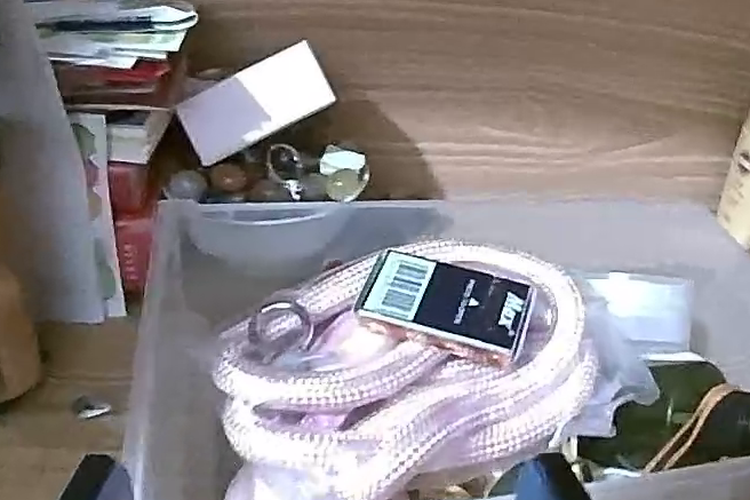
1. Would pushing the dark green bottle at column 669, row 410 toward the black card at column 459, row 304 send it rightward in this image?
No.
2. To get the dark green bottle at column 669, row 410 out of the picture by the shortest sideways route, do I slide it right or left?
Right.
